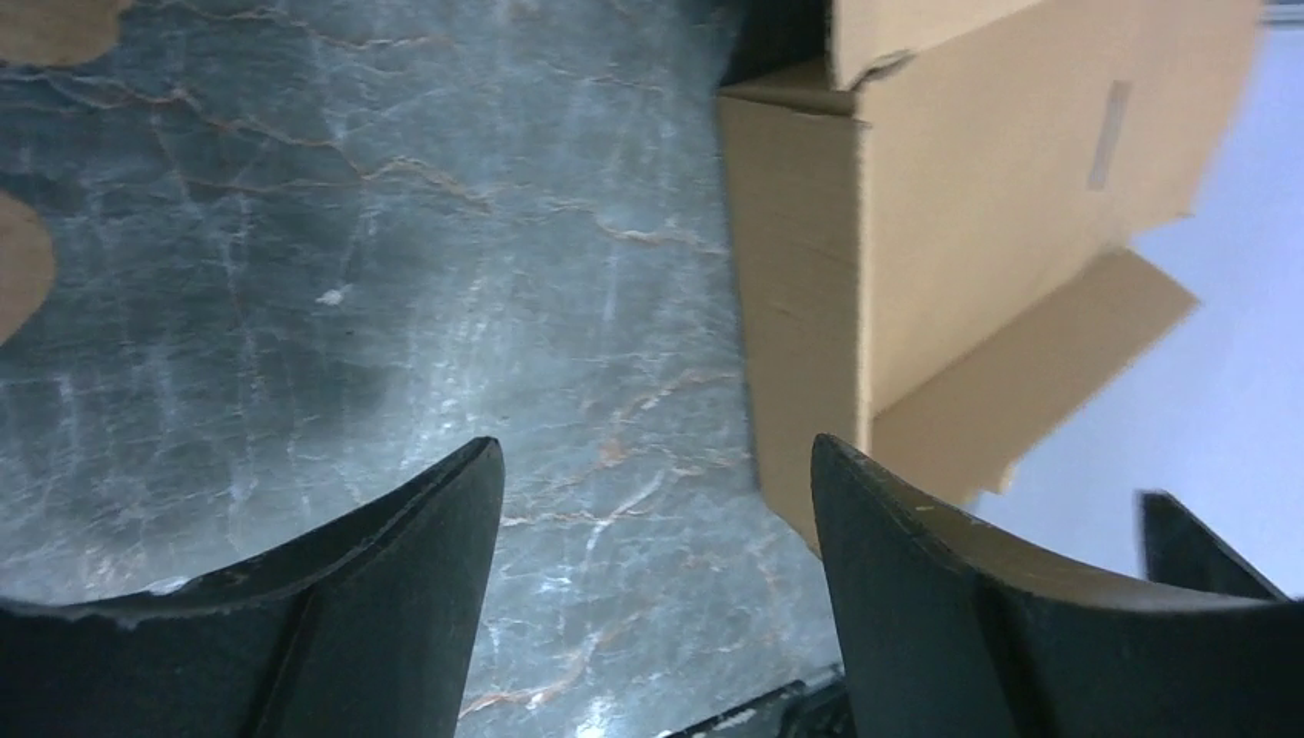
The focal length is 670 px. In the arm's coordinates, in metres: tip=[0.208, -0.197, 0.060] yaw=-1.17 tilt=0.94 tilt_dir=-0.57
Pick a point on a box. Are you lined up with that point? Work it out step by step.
Box: pixel (952, 169)
Spot straight below the gripper: (514, 390)
Error right in the image ≈ 0.212 m
Error up in the image ≈ 0.042 m
Image right, in the arm's axes = (cos(yaw), sin(yaw)) = (cos(-1.17), sin(-1.17)) = (0.390, -0.921)
Image up, in the arm's axes = (-sin(yaw), cos(yaw)) = (0.921, 0.390)
Move = error right * image right + error up * image up = 0.212 * (0.390, -0.921) + 0.042 * (0.921, 0.390) = (0.121, -0.179) m
New position = tip + move = (0.208, -0.197) + (0.121, -0.179) = (0.329, -0.376) m
Length of the move = sqrt(0.121^2 + (-0.179)^2) = 0.216 m
Lined up (within 0.02 m)? 0.216 >= 0.02, so no
